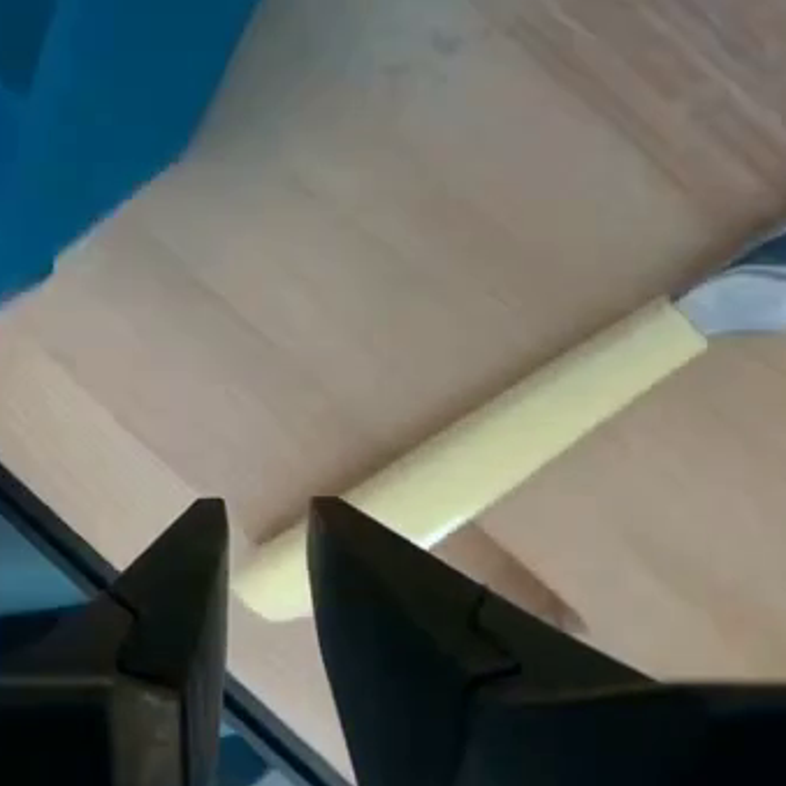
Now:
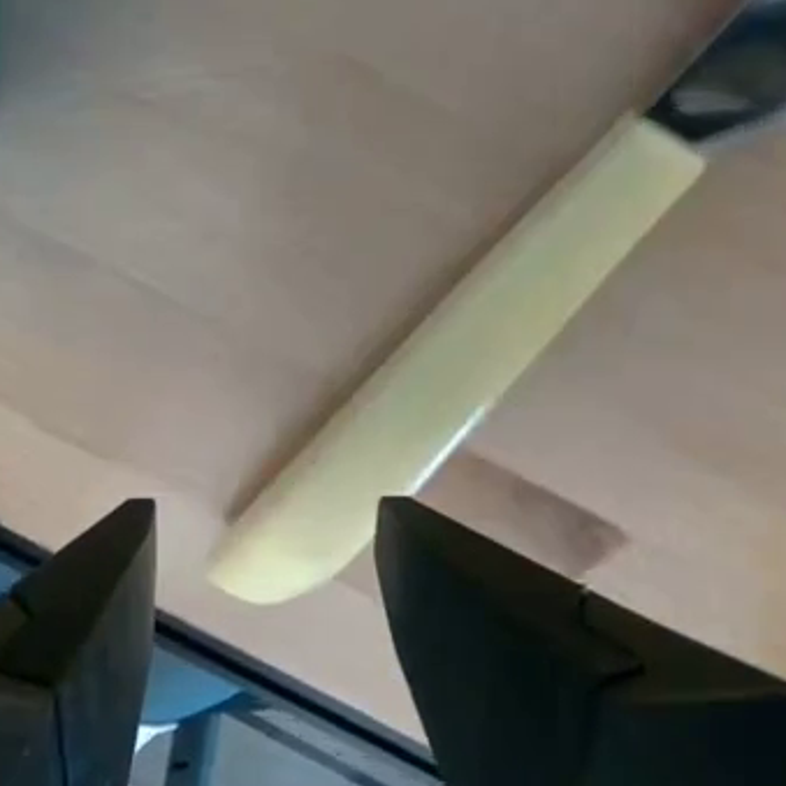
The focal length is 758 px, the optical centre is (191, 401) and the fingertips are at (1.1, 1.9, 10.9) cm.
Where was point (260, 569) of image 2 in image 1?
[279, 586]
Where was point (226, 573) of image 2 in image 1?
[245, 586]
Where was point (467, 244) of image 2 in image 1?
[524, 360]
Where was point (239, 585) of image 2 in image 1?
[256, 597]
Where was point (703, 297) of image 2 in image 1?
[685, 445]
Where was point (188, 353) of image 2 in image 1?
[273, 394]
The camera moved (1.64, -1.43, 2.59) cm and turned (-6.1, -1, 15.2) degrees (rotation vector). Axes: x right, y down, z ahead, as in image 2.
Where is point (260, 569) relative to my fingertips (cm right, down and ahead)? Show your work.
Same point in image 1: (279, 586)
Lens distortion: small
Corrected for the turn = (279, 586) rotated by (6.1, 1, -15.2) degrees = (325, 473)
Shift in y = 473 - 569 = -96 px
Pixels from centre = 473 - 401 = 72 px
Depth = (focal length × move down - pixels from centre × move ahead) / shift = (758 × (-1.43) - 72 × 2.59) / (-96) = (-1083.94 - 186.48) / (-96) = -1270.42 / (-96) = 13.2 cm
Right of the camera = (x - centre x) × depth / focal length = (260 - 191) × 13.2 / 758 = 1.2 cm
Down from the camera = (y - centre y) × depth / focal length = (569 - 401) × 13.2 / 758 = 2.9 cm
From the fingertips = (right, down, depth) - fingertips = (1.2, 2.9, 13.2) - (1.1, 1.9, 10.9) = (0.1, 1.0, 2.3) cm
Between the fingers? no
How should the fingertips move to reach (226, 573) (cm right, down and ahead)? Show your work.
Same point in image 1: (245, 586)
Lens distortion: small
Corrected for the turn = (245, 586) rotated by (6.1, 1, -15.2) degrees = (292, 482)
Shift in y = 482 - 573 = -91 px
Pixels from centre = 482 - 401 = 81 px
Depth = (focal length × move down - pixels from centre × move ahead) / shift = (758 × (-1.43) - 81 × 2.59) / (-91) = (-1083.94 - 209.79) / (-91) = -1293.73 / (-91) = 14.2 cm
Right of the camera = (x - centre x) × depth / focal length = (226 - 191) × 14.2 / 758 = 0.7 cm
Down from the camera = (y - centre y) × depth / focal length = (573 - 401) × 14.2 / 758 = 3.2 cm
From the fingertips = (right, down, depth) - fingertips = (0.7, 3.2, 14.2) - (1.1, 1.9, 10.9) = (-0.4, 1.3, 3.3) cm
Between the fingers? no
